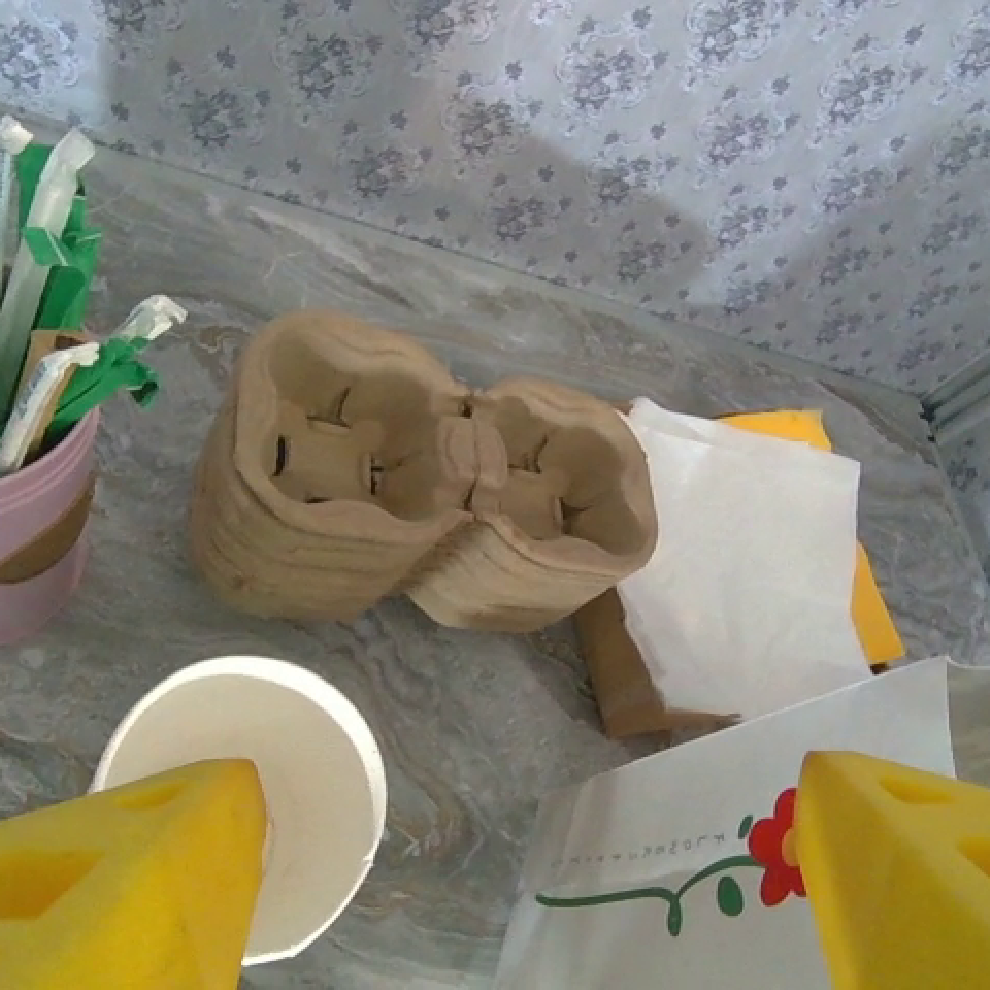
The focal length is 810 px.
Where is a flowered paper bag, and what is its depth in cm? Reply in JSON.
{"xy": [663, 881], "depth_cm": 30.9}
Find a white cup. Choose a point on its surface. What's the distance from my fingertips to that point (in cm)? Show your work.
Where the fingertips would meet: pixel (526, 800), depth ≈ 9.3 cm
White cup: pixel (260, 710), depth ≈ 28.3 cm
Forward = object depth - fingertip depth = 28.3 - 9.3 = 19.0 cm
Right of the fingertips ≈ -9.1 cm
Down from the fingertips ≈ 4.0 cm
Straight-line distance = √(forward² + right² + down²) = √(19.0² + (-9.1)² + 4.0²) = 21.4 cm
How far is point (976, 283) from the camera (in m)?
0.746
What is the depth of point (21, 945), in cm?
5.6
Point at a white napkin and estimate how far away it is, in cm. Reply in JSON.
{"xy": [737, 609], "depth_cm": 53.5}
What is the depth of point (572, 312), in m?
0.672
